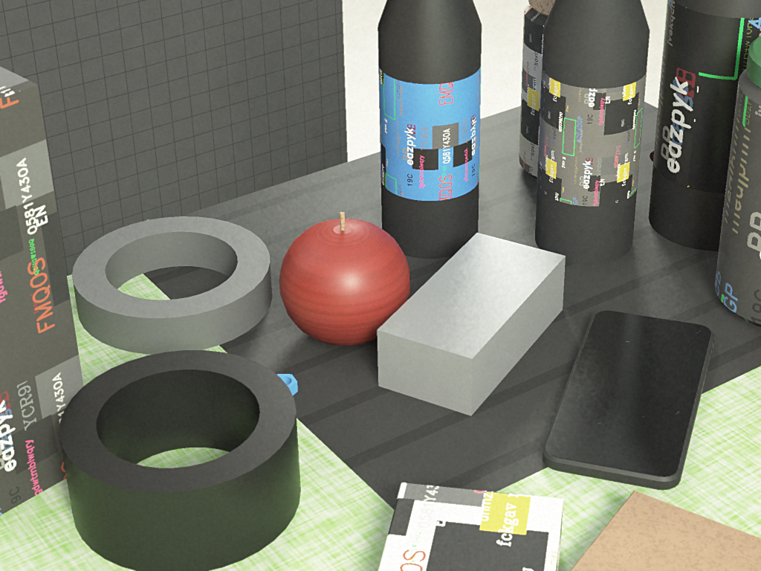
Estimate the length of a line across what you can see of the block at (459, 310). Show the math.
Actual size ≈ 6.6 cm
Opposite edges: (426, 282), (518, 361)
Apparent size = √((518 − 426)² + (361 − 282)²) = 121 px
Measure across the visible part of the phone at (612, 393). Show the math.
Actual size ≈ 6.8 cm
Opposite edges: (567, 382), (696, 414)
Apparent size = √((696 − 567)² + (414 − 382)²) = 133 px
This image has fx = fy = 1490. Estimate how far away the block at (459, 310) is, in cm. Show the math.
Distance from the camera = focal length × actual size ÷ apparent size = 1490 × 6.6 ÷ 121 = 81.3 cm
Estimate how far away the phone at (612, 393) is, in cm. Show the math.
Distance from the camera = focal length × actual size ÷ apparent size = 1490 × 6.8 ÷ 133 = 76.2 cm
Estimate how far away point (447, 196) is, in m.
0.88
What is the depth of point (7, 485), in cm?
70.5
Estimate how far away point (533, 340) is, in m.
0.82
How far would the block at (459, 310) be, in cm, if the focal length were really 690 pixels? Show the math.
Distance from the camera = focal length × actual size ÷ apparent size = 690 × 6.6 ÷ 121 = 37.6 cm
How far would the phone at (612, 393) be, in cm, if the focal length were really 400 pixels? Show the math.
Distance from the camera = focal length × actual size ÷ apparent size = 400 × 6.8 ÷ 133 = 20.5 cm
